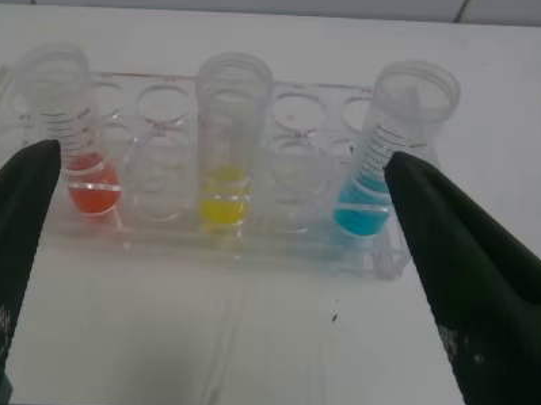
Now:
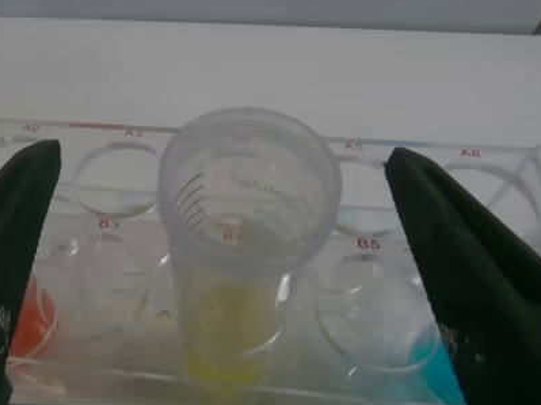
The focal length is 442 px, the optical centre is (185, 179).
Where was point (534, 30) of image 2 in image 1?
[454, 19]
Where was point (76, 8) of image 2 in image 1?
out of view
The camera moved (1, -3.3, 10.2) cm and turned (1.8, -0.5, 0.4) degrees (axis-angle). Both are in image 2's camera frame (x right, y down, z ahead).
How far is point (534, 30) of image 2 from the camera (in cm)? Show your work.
Match in image 1: (454, 19)
Lens distortion: too large to triangulate
Depth by eye ~ 29.3 cm
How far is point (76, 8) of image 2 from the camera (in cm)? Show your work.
Match in image 1: out of view, so can't triangulate
Depth by eye ~ 31.5 cm
